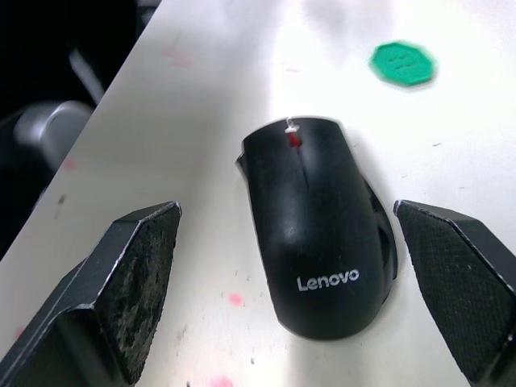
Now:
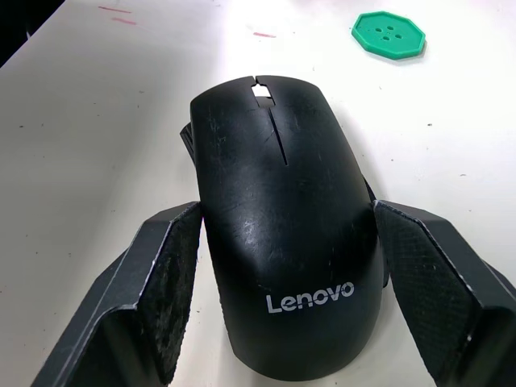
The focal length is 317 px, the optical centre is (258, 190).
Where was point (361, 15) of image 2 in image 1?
[377, 47]
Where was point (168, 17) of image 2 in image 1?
[217, 58]
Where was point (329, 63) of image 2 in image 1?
[350, 93]
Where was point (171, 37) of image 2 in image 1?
[220, 77]
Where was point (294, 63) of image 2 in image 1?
[321, 95]
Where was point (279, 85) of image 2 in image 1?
[312, 125]
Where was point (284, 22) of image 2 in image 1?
[312, 57]
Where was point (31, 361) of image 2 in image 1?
hidden
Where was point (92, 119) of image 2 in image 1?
[168, 150]
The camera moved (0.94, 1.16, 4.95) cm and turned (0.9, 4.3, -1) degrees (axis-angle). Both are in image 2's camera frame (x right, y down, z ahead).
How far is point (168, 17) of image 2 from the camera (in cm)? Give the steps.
Same point in image 1: (217, 58)
Lens distortion: small
With the camera's turn undone = (217, 58) rotated by (-0.9, -4.3, 1) degrees = (195, 61)
Parallax in y = 61 - 17 = 44 px
Pixels from centre = 61 - 190 = -129 px
Depth = (focal length × move down - pixels from centre × move ahead) / parallax = (317 × 1.16 - (-129) × 4.95) / 44 = (367.72 - (-638.55)) / 44 = 1006.27 / 44 = 22.9 cm
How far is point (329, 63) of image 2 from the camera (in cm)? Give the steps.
Same point in image 1: (350, 93)
Lens distortion: small
With the camera's turn undone = (350, 93) rotated by (-0.9, -4.3, 1) degrees = (326, 102)
Parallax in y = 102 - 63 = 39 px
Pixels from centre = 102 - 190 = -88 px
Depth = (focal length × move down - pixels from centre × move ahead) / parallax = (317 × 1.16 - (-88) × 4.95) / 39 = (367.72 - (-435.6)) / 39 = 803.32 / 39 = 20.6 cm
